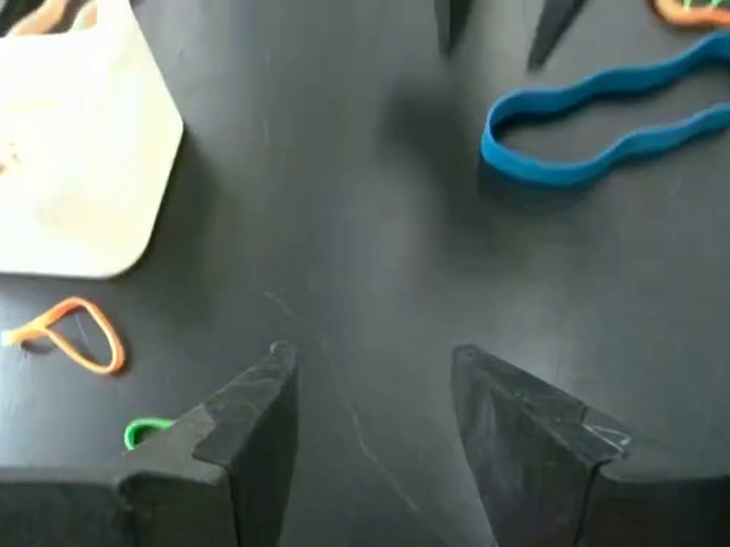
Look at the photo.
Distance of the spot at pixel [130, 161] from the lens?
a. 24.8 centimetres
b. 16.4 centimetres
a
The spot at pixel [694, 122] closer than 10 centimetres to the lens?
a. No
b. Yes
a
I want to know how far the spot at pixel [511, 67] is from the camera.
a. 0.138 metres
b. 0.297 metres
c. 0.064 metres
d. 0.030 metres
b
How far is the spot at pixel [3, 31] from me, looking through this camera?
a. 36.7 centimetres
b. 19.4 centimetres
a
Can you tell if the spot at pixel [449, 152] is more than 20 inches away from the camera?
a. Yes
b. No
b
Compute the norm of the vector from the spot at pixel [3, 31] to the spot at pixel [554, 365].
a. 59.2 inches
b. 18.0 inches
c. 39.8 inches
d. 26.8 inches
b
